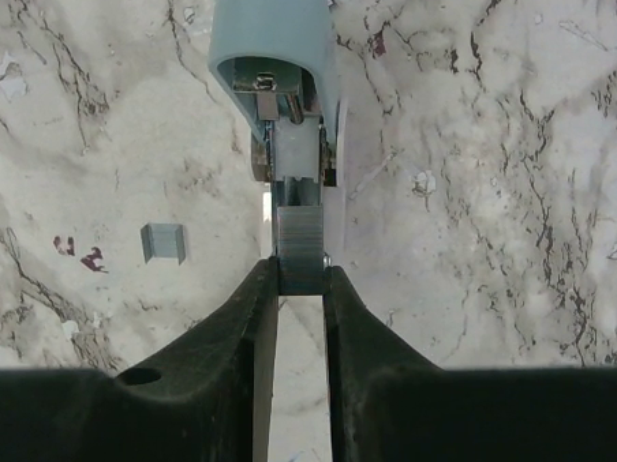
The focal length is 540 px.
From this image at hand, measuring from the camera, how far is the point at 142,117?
0.573 ft

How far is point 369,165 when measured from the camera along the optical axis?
0.171 m

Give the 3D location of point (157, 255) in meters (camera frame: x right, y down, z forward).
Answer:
(-0.054, 0.009, 0.194)

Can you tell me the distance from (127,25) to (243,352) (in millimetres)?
121

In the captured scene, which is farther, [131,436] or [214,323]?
[214,323]

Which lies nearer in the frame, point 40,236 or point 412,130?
point 412,130

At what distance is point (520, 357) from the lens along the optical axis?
0.192m

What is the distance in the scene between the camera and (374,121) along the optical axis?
165mm

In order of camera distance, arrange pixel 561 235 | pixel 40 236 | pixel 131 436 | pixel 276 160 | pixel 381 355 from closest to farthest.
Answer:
pixel 131 436 < pixel 381 355 < pixel 276 160 < pixel 561 235 < pixel 40 236

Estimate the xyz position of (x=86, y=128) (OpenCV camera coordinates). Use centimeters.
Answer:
(-7.4, -3.4, 17.8)

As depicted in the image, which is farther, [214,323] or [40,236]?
[40,236]

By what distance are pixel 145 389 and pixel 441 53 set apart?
0.126m

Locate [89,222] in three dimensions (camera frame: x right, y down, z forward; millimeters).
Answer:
(-78, -3, 193)

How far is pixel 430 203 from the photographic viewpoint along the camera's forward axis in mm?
173

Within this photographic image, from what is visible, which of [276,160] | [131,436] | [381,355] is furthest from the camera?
[276,160]

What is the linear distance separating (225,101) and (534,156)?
0.098 m

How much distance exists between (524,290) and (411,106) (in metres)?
0.075

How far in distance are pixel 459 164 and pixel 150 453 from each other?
13.8 centimetres

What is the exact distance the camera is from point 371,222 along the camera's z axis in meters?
0.178

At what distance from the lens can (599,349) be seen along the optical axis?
0.186m

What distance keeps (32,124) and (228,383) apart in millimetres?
147

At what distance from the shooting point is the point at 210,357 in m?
0.085

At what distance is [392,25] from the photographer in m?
0.153
